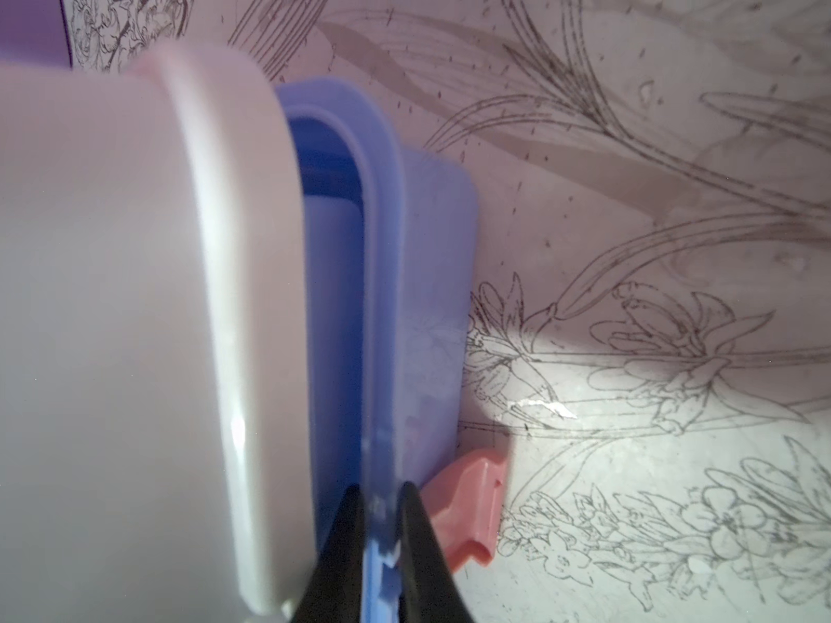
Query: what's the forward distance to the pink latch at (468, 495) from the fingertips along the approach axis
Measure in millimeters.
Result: 23
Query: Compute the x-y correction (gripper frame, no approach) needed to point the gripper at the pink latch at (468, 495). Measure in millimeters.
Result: 32 to the right and 27 down
